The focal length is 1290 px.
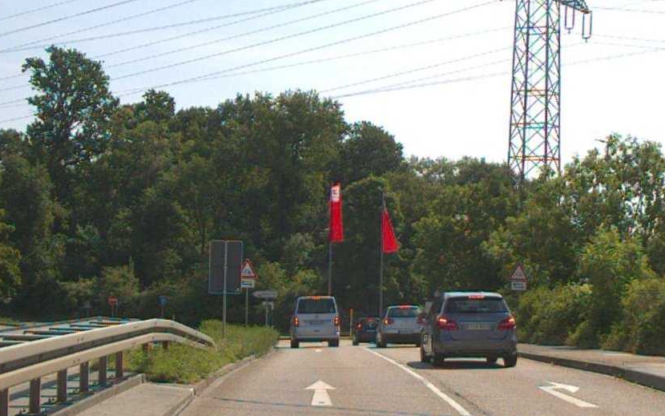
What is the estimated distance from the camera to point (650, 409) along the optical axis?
16664 mm

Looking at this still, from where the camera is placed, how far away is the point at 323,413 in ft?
51.9

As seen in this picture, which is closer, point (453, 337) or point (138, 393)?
point (138, 393)

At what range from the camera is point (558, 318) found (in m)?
43.0

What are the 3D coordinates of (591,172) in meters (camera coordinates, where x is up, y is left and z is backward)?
(1.44, -11.21, -55.90)

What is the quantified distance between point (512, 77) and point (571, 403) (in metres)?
58.5

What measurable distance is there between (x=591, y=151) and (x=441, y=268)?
14.8 m

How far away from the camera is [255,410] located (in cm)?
1604

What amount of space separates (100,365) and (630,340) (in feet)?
70.9

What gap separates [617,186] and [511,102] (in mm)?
16745

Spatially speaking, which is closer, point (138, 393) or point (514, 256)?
point (138, 393)

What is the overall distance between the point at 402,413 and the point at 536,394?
153 inches

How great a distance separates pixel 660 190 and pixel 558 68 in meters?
21.4

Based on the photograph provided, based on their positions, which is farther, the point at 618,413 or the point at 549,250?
the point at 549,250

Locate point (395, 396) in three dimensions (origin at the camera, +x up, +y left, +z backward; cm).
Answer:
(-261, -91, -1877)

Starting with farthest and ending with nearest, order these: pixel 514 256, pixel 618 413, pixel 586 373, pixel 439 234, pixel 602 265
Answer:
pixel 439 234 > pixel 514 256 > pixel 602 265 > pixel 586 373 > pixel 618 413

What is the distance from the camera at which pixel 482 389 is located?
66.6ft

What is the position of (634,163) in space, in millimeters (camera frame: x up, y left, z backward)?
(1789, -12909, -55377)

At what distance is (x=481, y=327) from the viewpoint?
25961 mm

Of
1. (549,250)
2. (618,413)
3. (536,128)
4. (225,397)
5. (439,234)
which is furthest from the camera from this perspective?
(536,128)

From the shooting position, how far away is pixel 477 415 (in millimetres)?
15687

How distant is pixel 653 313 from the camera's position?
31.3 metres

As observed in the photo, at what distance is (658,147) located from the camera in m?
58.8
